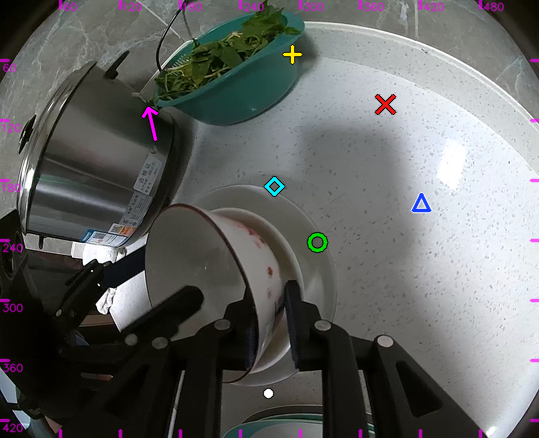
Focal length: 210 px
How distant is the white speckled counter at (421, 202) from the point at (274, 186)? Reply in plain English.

I'd say 14.5 centimeters.

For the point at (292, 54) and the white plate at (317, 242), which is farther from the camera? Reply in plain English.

The point at (292, 54) sits farther back.

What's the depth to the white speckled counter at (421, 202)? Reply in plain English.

It's 14.6 centimeters away.

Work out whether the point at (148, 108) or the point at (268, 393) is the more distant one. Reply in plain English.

It's the point at (148, 108).

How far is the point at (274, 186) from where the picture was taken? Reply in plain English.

Around 20.5 centimeters.

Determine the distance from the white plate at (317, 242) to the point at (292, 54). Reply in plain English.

Around 20.9 centimeters.

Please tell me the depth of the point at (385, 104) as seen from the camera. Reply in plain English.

Its depth is about 17.0 centimeters.

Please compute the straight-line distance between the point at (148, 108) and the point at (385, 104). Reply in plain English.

The distance is about 28.6 centimeters.

